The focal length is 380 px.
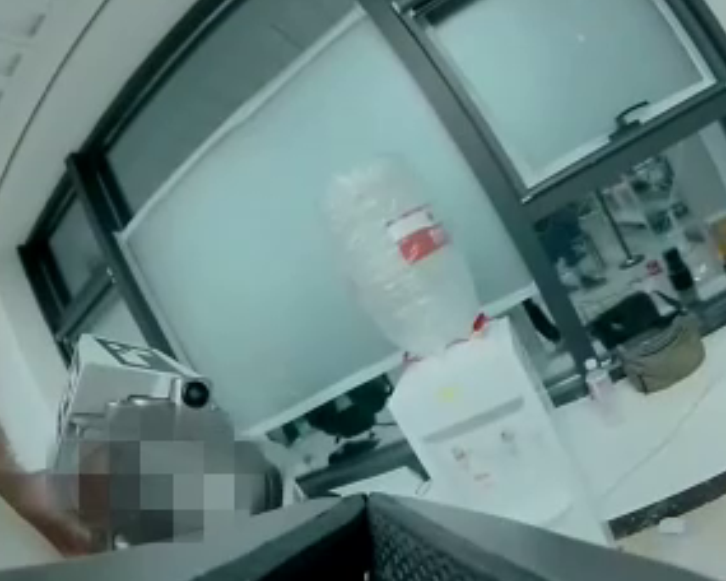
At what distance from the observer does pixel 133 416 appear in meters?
0.185

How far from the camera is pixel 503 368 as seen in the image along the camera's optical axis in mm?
717

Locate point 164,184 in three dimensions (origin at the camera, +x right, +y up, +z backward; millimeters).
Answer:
(-940, 510, -1694)

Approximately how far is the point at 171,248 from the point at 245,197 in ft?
1.649

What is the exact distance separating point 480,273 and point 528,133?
0.496 meters

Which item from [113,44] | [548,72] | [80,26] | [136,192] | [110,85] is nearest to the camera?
[548,72]

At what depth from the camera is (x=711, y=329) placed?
101.1 centimetres

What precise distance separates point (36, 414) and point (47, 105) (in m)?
1.759

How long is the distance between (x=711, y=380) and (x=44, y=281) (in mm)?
3455

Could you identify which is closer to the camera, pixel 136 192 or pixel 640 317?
pixel 640 317

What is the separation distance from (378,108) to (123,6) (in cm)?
119.9

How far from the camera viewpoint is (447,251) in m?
0.808

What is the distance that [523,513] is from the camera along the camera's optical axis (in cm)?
74.2

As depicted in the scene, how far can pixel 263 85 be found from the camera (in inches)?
59.60

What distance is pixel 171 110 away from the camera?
5.592 feet

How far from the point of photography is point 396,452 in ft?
5.037

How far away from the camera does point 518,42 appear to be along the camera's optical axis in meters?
1.124

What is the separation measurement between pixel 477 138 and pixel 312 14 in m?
0.897

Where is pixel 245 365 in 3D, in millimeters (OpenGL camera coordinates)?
(-540, -342, -1704)

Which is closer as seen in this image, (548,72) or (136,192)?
(548,72)

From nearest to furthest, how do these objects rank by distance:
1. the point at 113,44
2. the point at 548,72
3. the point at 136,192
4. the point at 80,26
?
1. the point at 548,72
2. the point at 80,26
3. the point at 113,44
4. the point at 136,192

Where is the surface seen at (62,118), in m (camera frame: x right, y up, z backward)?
(-1.518, 0.892, -1.594)

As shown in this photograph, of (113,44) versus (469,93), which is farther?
(113,44)
